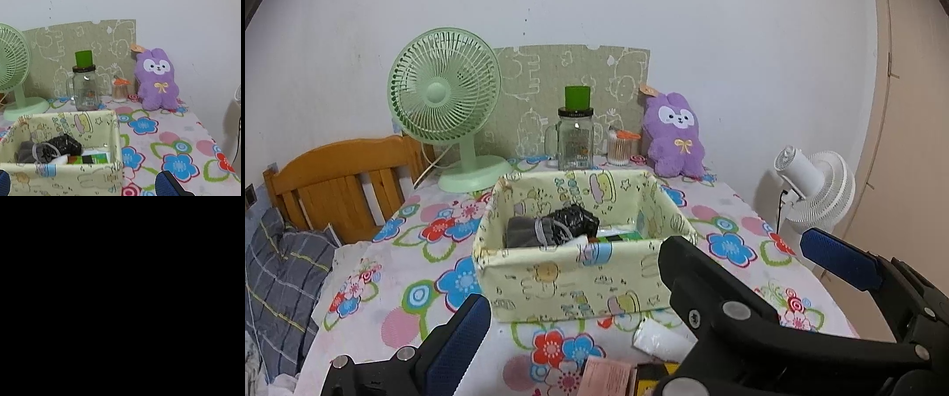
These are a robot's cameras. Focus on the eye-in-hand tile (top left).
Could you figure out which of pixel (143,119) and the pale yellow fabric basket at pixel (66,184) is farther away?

Pixel (143,119) sits farther back.

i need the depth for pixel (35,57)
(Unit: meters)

0.633 m or so.

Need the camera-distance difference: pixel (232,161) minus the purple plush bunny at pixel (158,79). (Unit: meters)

Looks like 0.123 m.

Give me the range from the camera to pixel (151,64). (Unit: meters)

About 0.590 m from the camera.

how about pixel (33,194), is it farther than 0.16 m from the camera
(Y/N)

Y.

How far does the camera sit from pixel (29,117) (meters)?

Maybe 0.331 m.

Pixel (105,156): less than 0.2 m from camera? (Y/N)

N.

